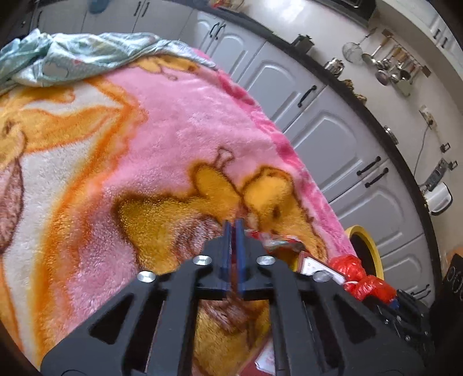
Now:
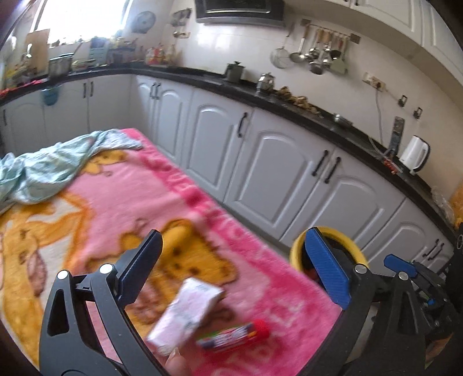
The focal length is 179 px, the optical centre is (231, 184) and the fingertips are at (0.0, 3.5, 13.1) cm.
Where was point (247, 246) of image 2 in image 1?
[334, 226]
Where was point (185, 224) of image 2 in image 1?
[283, 177]
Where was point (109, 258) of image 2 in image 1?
[168, 199]
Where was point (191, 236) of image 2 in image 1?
[290, 195]
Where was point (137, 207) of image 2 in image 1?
[219, 130]
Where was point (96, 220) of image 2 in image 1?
[147, 128]
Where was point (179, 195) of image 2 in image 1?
[270, 137]
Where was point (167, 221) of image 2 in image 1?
[259, 165]
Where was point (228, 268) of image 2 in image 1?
[321, 249]
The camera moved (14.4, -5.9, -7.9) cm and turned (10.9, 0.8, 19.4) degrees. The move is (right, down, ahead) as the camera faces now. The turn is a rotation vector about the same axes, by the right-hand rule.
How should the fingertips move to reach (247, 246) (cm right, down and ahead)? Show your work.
Match in image 1: (334, 226)
Lens distortion: too large to triangulate
Depth ≈ 30.4 cm
Right of the camera ≈ 2.8 cm
Down from the camera ≈ 11.2 cm
Offset = (right, down, depth) − fingertips = (2.8, 11.2, 30.4) − (0.0, 3.5, 13.1) = (2.8, 7.7, 17.3) cm
Between the fingers? no
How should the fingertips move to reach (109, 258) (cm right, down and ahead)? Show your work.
Match in image 1: (168, 199)
Lens distortion: too large to triangulate
Depth ≈ 20.3 cm
Right of the camera ≈ -18.3 cm
Down from the camera ≈ 11.1 cm
Offset = (right, down, depth) − fingertips = (-18.3, 11.1, 20.3) − (0.0, 3.5, 13.1) = (-18.3, 7.6, 7.2) cm
Between the fingers? no
